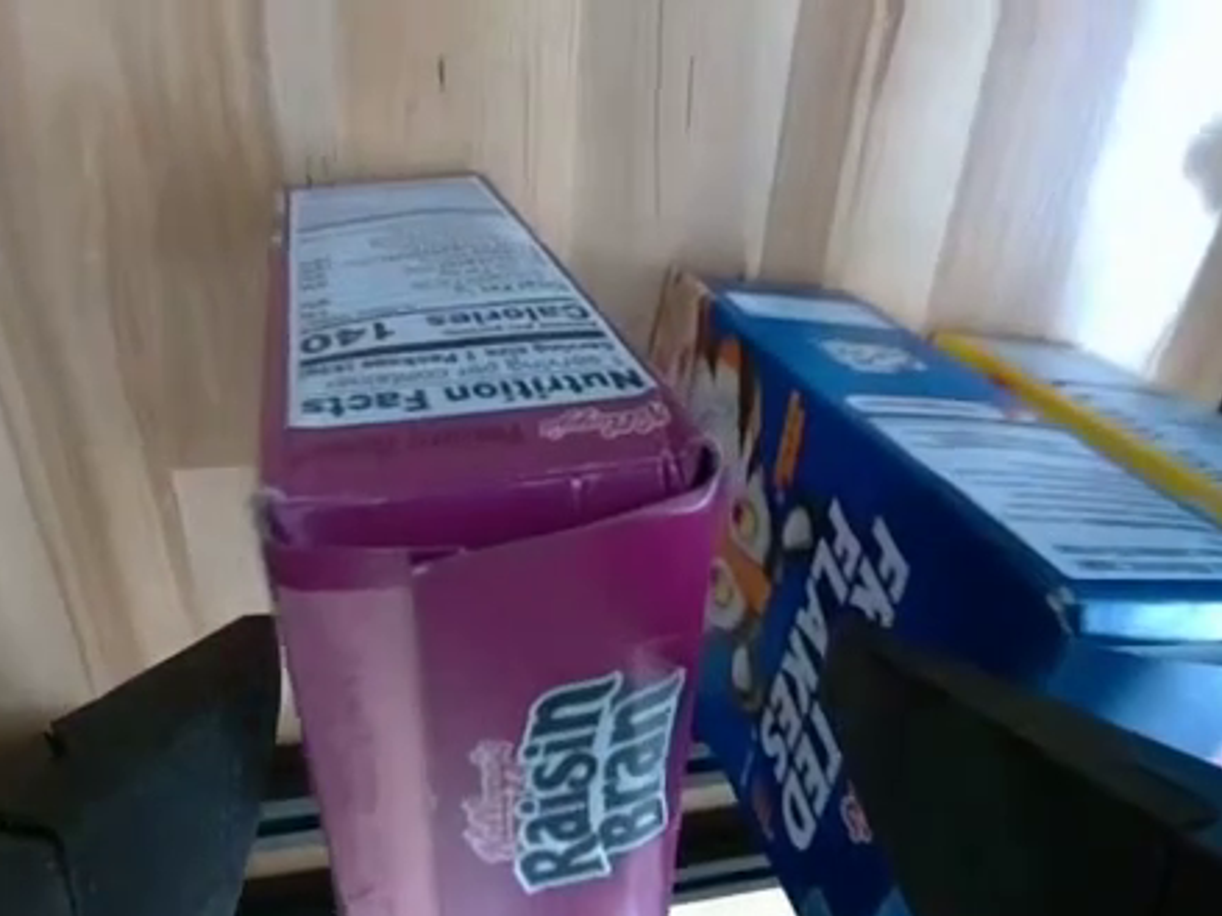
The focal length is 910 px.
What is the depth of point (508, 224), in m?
0.136
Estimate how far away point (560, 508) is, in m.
0.076
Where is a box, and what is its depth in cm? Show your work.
Location: (494, 510)
Endpoints: (271, 581), (705, 581)
Size in pixels = 705 − 271 = 434 px
Real size ≈ 3.9 cm
Depth = focal length × real size / size in pixels = 910 × 3.9 / 434 = 8.2 cm
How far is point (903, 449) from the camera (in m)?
0.124
